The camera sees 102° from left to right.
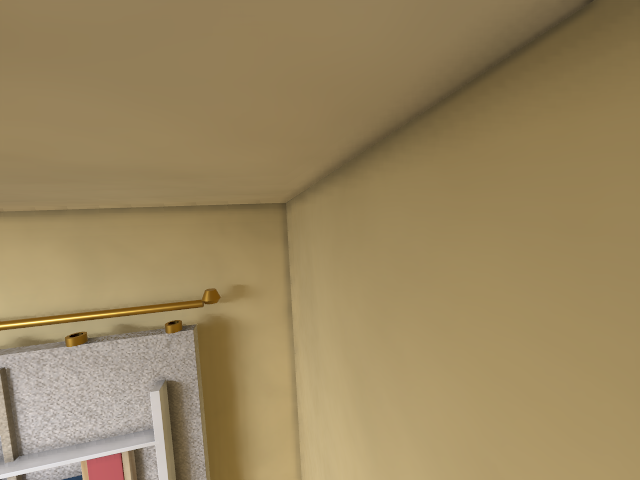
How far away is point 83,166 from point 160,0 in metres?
0.33

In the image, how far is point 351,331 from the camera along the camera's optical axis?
1.297ft

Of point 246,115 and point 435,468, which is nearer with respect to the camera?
point 246,115

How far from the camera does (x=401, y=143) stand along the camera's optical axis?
0.23 metres

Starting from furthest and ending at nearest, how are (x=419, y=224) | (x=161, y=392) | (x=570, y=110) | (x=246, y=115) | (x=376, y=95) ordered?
(x=161, y=392)
(x=419, y=224)
(x=246, y=115)
(x=376, y=95)
(x=570, y=110)

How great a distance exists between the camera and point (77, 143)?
233 millimetres

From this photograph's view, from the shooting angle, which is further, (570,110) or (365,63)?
(365,63)

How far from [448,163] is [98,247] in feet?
4.05

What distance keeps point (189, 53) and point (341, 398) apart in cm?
52.5

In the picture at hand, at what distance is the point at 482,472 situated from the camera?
16.5 centimetres

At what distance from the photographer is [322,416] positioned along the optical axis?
2.151 ft

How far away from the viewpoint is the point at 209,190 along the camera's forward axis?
1.978 ft

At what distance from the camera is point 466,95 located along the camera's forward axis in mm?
158

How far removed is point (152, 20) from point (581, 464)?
9.89 inches

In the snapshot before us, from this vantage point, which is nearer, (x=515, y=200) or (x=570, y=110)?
(x=570, y=110)

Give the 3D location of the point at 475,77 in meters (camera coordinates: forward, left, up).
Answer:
(0.150, -0.090, 0.094)

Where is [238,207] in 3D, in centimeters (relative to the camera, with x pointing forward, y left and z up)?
(109.6, 34.4, 13.7)

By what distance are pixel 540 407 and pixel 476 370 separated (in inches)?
1.51

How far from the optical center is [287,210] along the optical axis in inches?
43.46

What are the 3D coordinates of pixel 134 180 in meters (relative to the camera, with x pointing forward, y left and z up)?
(0.429, 0.307, 0.098)

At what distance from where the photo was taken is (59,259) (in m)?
0.96

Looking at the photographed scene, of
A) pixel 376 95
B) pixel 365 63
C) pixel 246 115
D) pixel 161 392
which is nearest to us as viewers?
pixel 365 63

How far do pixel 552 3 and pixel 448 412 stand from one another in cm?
23.7
